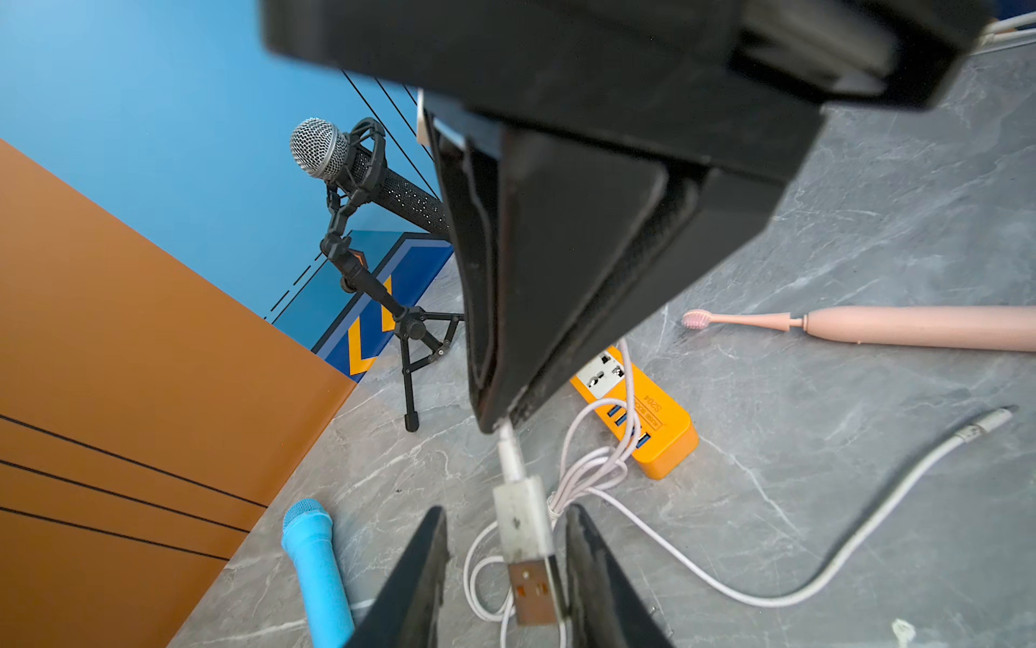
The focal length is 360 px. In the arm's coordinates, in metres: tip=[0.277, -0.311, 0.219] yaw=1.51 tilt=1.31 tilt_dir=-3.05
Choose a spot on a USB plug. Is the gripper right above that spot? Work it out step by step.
USB plug: pixel (523, 539)
Going straight down, the gripper lands at: (507, 522)
Error right in the picture ≈ 0.006 m
Error up in the picture ≈ -0.006 m
Picture right, in the arm's axes = (cos(yaw), sin(yaw)) = (cos(1.51), sin(1.51)) = (0.061, 0.998)
Picture up, in the arm's axes = (-sin(yaw), cos(yaw)) = (-0.998, 0.061)
Move = error right × picture right + error up × picture up = 0.006 × (0.061, 0.998) + (-0.006) × (-0.998, 0.061) = (0.006, 0.006) m
New position = tip + move = (0.277, -0.311) + (0.006, 0.006) = (0.283, -0.305) m
Distance to move = √(0.006² + 0.006²) = 0.008 m
Lined up (within 0.02 m)? 0.008 < 0.02, so yes
